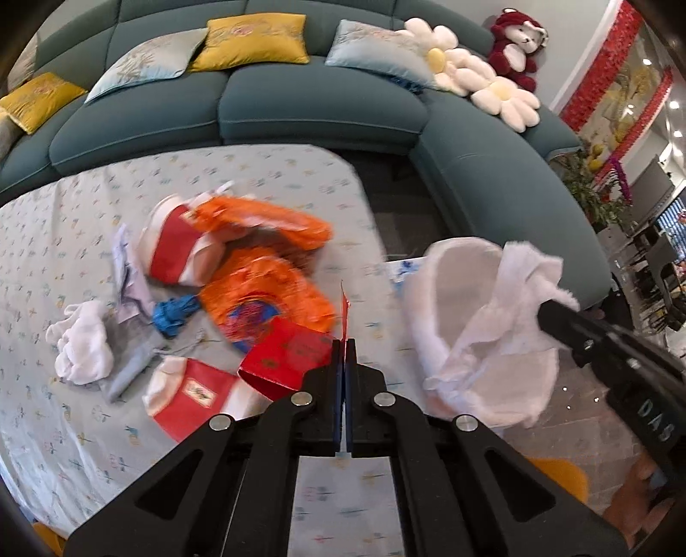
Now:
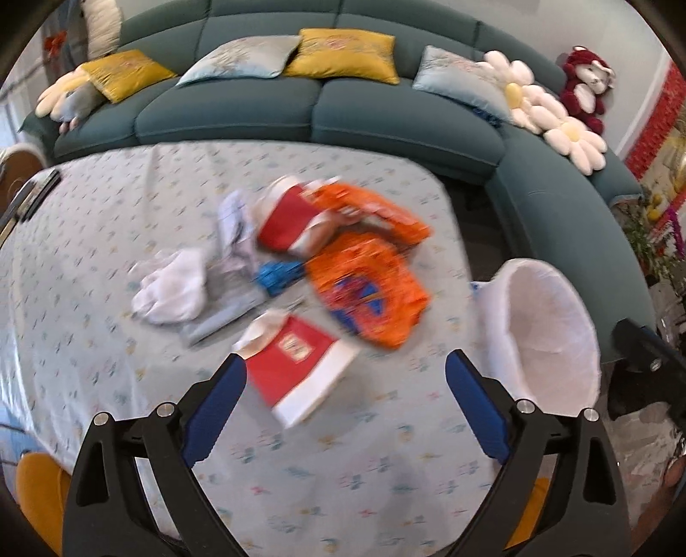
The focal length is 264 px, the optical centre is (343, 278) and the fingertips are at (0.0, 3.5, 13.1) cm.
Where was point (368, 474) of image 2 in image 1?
[310, 505]
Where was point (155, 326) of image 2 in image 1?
[80, 387]
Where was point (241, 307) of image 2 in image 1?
[145, 356]
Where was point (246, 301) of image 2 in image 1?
[148, 349]
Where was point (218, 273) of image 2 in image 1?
[116, 324]
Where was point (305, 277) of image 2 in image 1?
[202, 308]
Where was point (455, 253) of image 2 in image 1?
[371, 244]
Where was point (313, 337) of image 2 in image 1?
[216, 377]
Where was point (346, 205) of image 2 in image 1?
[226, 222]
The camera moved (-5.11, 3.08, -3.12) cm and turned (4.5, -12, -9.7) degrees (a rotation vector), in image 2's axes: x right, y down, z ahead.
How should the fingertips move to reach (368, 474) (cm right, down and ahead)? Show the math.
In image 1: (310, 505)
Lens distortion: too large to triangulate
Depth ≈ 18.7 cm
Right of the camera ≈ 2.2 cm
Down from the camera ≈ 17.5 cm
Offset = (right, down, depth) − fingertips = (2.2, 17.5, 18.7) − (0.0, 3.5, 13.1) = (2.2, 14.0, 5.6) cm
Between the fingers? no
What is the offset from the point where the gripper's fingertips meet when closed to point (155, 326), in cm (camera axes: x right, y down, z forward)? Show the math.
In image 1: (80, 387)
Lens distortion: too large to triangulate
Depth ≈ 22.7 cm
Right of the camera ≈ -20.2 cm
Down from the camera ≈ 5.1 cm
Offset = (right, down, depth) − fingertips = (-20.2, 5.1, 22.7) − (0.0, 3.5, 13.1) = (-20.2, 1.6, 9.6) cm
Between the fingers? no
